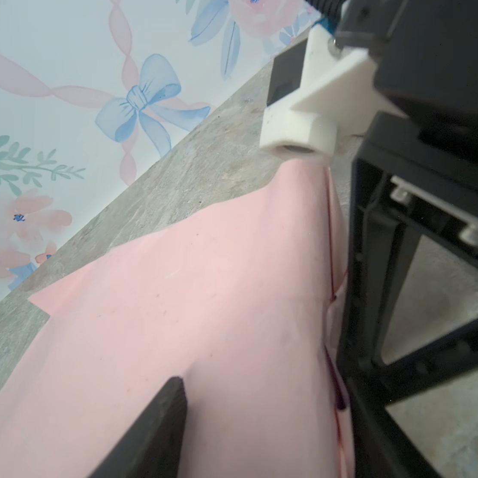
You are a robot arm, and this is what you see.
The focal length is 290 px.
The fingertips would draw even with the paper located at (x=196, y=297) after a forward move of 31 mm.
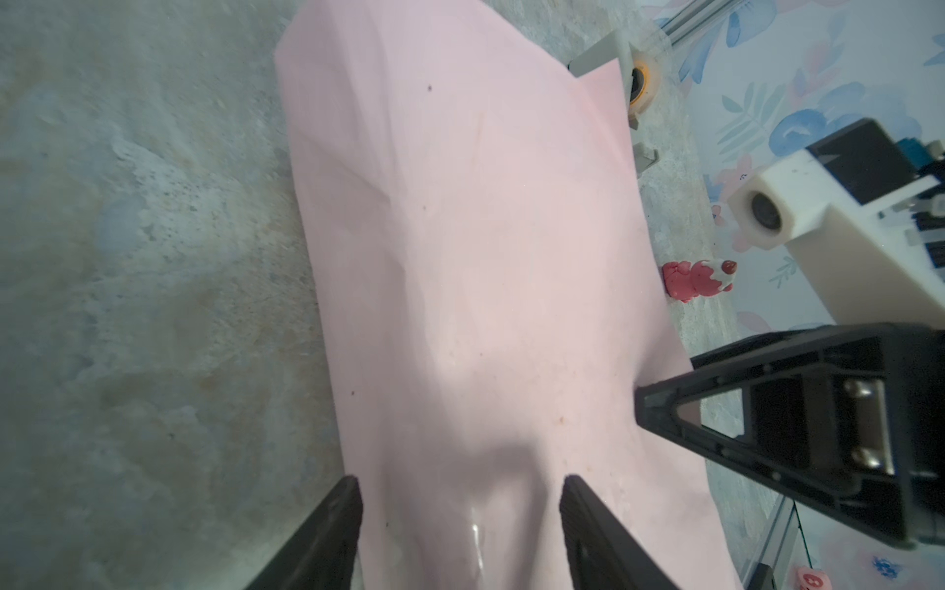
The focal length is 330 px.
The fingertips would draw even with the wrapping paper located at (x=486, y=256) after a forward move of 28 mm.
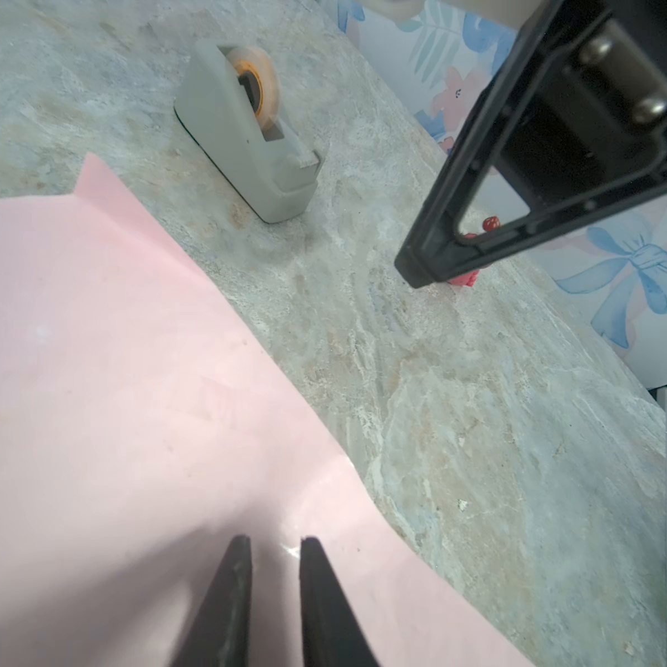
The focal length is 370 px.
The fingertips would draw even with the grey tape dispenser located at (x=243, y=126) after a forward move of 224 mm.
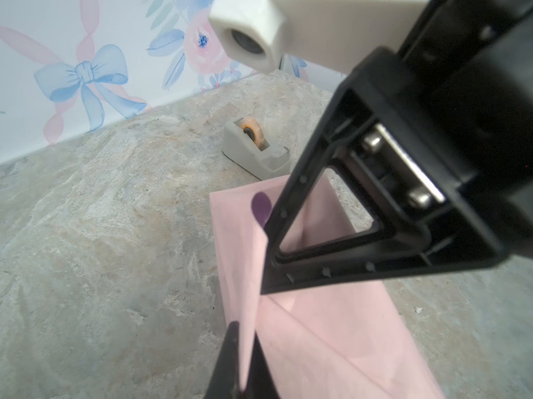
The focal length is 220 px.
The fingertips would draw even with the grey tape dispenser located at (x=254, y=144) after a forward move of 280 mm.
